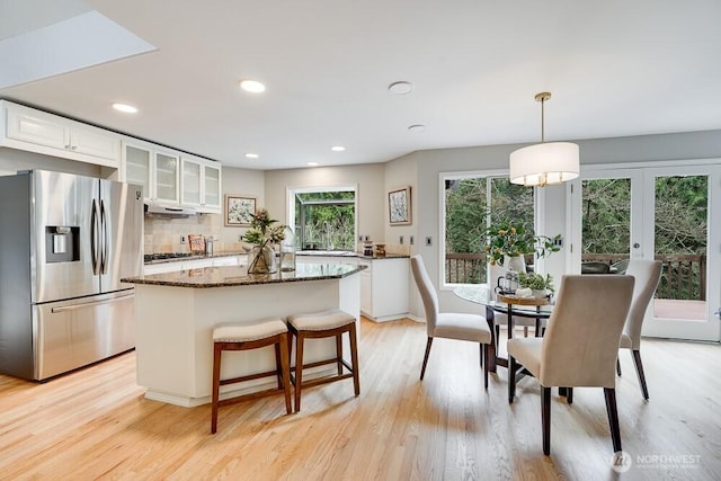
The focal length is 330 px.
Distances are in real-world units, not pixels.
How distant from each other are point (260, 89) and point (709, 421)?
3750 mm

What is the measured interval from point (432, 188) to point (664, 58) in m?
2.49

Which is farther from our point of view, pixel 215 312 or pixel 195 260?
pixel 195 260

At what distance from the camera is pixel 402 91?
8.29ft

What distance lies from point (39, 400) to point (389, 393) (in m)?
2.48

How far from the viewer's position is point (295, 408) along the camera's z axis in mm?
2146

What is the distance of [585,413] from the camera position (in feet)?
6.98

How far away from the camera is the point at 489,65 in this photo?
7.06 ft

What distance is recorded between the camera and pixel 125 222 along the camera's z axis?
317 cm

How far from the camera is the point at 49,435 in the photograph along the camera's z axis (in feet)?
6.25

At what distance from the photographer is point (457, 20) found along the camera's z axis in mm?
1694

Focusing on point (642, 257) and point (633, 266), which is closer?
point (633, 266)

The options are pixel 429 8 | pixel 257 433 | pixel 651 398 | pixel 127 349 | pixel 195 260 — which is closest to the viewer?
pixel 429 8

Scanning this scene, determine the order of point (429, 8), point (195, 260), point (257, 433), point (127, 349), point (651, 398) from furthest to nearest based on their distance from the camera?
1. point (195, 260)
2. point (127, 349)
3. point (651, 398)
4. point (257, 433)
5. point (429, 8)

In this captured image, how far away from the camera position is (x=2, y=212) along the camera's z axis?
261cm

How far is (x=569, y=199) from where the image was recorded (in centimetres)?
389

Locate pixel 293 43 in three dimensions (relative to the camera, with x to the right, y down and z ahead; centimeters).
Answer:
(-39, -115, 190)

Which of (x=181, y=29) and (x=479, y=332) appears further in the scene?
(x=479, y=332)

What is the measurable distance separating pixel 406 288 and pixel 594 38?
332 centimetres

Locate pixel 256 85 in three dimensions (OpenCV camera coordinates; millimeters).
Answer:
(-776, -1157, 2424)

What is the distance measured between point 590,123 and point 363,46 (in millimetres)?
2684

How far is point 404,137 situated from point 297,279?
7.59ft

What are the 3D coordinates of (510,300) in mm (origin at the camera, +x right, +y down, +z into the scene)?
(1054, 418, 2281)
